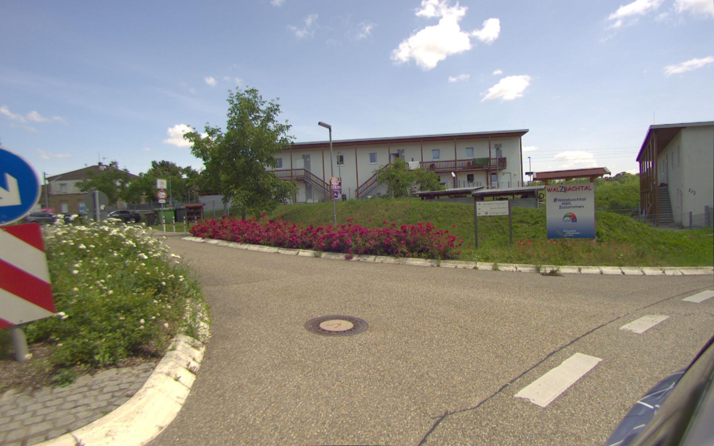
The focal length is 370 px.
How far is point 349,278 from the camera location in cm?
821

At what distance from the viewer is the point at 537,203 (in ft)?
60.0

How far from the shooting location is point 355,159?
41863 millimetres

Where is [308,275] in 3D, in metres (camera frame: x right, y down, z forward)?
(-1.01, 1.25, 8.50)

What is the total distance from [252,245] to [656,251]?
13828mm

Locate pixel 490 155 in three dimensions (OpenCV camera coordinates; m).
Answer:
(15.38, -6.76, 41.16)

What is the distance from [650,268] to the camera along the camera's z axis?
9.32 m

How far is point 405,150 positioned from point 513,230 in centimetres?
3058

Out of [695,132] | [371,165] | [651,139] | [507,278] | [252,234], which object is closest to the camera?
[507,278]

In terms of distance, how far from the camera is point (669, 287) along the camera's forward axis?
762 cm

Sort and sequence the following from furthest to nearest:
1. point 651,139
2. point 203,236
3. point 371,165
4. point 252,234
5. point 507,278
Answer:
point 371,165, point 651,139, point 203,236, point 252,234, point 507,278

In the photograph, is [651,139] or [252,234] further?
[651,139]

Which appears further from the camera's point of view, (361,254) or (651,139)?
(651,139)

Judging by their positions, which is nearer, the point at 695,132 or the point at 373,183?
the point at 695,132

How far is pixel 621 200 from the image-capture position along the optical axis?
1815 inches

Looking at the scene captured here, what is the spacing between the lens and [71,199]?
246ft

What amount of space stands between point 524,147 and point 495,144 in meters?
2.97

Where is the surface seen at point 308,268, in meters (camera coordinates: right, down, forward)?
(-1.15, 1.24, 9.55)

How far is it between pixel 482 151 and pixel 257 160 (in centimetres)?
2854

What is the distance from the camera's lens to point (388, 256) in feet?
37.2

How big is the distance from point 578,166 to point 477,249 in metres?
4.03

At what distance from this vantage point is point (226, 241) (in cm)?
1577

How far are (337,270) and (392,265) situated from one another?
1.80 metres
